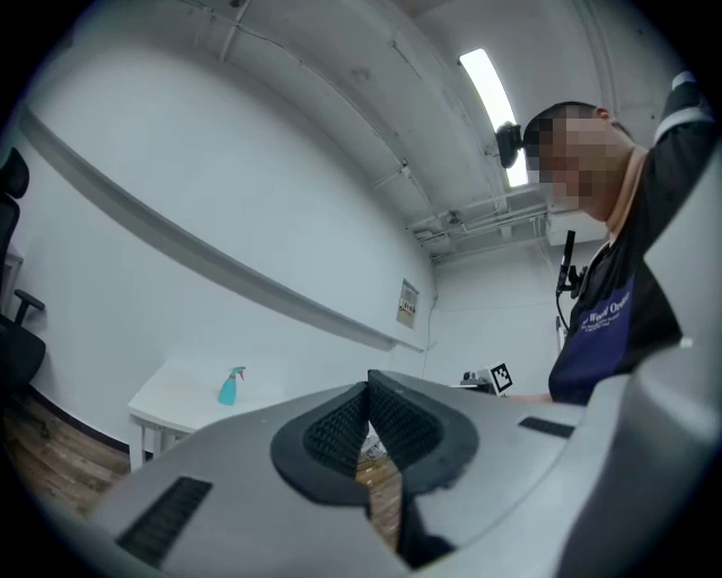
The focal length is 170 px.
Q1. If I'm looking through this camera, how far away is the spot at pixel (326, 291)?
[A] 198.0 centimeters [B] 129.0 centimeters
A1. B

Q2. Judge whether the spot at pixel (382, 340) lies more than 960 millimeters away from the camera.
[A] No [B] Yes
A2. B

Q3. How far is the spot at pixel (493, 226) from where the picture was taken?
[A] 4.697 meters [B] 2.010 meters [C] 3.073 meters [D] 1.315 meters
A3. B

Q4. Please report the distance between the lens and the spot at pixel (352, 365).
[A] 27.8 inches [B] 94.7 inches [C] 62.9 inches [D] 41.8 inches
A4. C

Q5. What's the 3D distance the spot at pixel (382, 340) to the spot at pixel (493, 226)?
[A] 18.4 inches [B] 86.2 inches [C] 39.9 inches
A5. B

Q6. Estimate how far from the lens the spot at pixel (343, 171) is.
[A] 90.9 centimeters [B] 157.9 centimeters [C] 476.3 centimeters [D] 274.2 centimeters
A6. B

